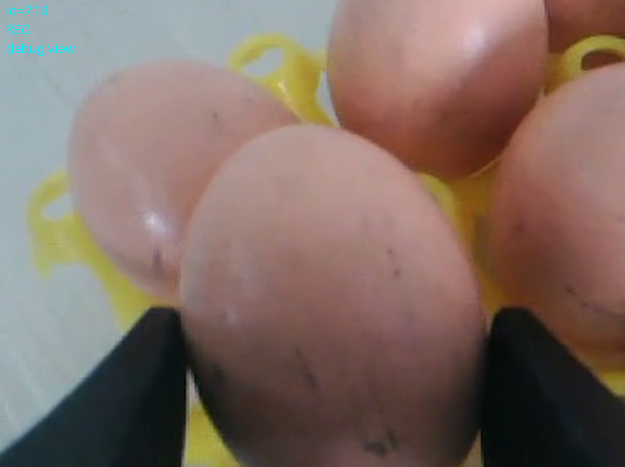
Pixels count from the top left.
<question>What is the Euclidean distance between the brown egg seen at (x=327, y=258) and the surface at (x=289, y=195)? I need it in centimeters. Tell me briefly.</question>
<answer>Close to 1.0 centimeters.</answer>
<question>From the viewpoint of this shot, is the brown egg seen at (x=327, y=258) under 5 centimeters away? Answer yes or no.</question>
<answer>no</answer>
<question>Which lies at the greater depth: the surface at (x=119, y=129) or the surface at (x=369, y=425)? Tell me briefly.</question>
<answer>It's the surface at (x=119, y=129).</answer>
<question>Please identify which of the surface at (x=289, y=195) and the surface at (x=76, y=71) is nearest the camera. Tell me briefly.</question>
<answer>The surface at (x=289, y=195) is nearer.</answer>
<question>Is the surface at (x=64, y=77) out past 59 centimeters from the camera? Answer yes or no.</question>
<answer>no</answer>
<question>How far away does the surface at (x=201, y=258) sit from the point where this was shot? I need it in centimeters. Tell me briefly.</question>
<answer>Around 10.7 centimeters.</answer>
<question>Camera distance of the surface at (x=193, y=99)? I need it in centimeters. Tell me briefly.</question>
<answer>I'd say 14.2 centimeters.</answer>
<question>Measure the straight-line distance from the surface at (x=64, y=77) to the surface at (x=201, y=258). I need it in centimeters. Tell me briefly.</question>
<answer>That's roughly 15.4 centimeters.</answer>
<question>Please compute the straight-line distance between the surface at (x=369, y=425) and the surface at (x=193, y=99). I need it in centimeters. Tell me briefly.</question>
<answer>Somewhere around 6.7 centimeters.</answer>
